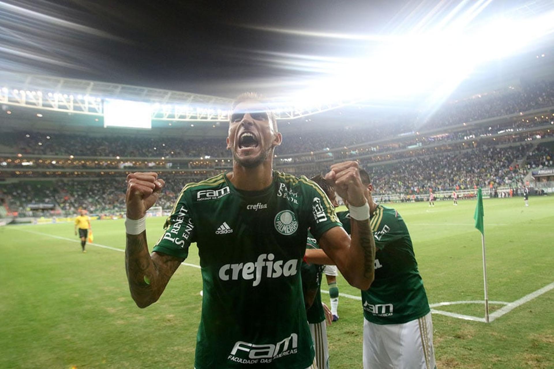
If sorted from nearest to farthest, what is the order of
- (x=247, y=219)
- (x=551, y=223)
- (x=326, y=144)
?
(x=247, y=219)
(x=551, y=223)
(x=326, y=144)

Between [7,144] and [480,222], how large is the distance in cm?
7227

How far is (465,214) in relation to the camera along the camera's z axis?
2573 centimetres

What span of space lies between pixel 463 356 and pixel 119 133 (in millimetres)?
76429

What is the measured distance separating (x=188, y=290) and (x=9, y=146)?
216 feet

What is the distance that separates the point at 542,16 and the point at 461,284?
3702cm

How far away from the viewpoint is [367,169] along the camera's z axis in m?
76.6

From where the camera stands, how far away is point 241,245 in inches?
92.7

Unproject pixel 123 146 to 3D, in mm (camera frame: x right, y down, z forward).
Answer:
(-30533, -7684, 72875)

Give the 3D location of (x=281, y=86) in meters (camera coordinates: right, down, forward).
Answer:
(0.61, -12.54, 46.91)

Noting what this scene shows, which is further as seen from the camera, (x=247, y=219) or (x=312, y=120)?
(x=312, y=120)

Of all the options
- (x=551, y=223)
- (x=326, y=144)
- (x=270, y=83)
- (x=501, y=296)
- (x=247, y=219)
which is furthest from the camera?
(x=326, y=144)

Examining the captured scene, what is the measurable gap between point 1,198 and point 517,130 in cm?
7923

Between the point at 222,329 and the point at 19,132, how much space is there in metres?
73.5

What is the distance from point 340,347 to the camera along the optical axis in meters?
5.64

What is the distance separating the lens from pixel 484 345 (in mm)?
5262

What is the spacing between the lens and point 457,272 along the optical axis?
992 centimetres

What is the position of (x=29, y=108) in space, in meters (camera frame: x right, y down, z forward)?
(-35.11, -10.76, 51.91)

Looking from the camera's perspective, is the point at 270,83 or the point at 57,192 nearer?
the point at 270,83

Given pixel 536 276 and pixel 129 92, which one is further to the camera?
pixel 129 92

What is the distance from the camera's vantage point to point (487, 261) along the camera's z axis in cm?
1091

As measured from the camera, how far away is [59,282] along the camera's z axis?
1145 cm

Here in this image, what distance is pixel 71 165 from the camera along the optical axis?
67438mm
